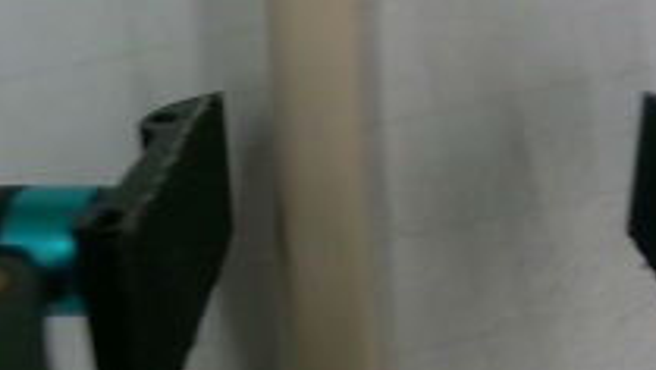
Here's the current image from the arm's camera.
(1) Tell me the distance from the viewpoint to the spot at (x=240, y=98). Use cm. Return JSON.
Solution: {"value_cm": 11.5}
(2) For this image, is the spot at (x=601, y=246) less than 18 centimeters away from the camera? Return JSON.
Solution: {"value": true}
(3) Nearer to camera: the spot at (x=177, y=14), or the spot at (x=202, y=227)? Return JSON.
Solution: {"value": "spot at (x=202, y=227)"}
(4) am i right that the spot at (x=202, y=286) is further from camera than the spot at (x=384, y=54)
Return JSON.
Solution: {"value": false}
